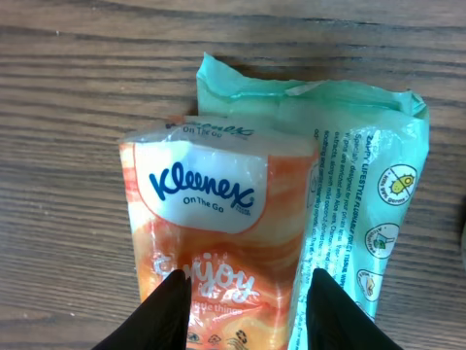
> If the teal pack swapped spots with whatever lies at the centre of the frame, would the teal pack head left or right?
Left.
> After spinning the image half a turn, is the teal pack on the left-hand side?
Yes.
